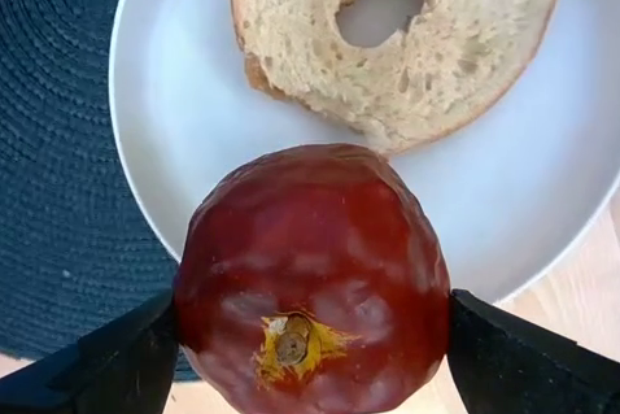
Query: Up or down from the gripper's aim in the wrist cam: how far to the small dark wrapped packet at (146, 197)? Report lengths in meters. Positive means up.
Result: not visible
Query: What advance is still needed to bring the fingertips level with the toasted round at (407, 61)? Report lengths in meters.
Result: 0.054
